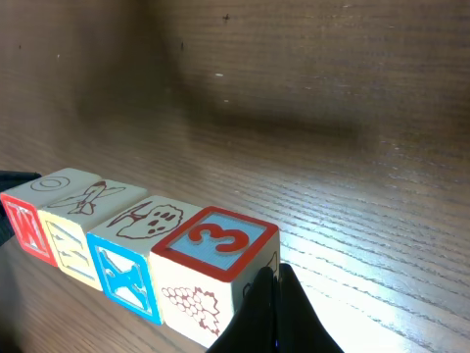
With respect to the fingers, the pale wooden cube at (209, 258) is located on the left.
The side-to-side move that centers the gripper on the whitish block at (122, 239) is 0.05 meters left.
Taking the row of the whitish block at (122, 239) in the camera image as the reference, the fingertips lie below it.
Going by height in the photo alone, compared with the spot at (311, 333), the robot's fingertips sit higher.
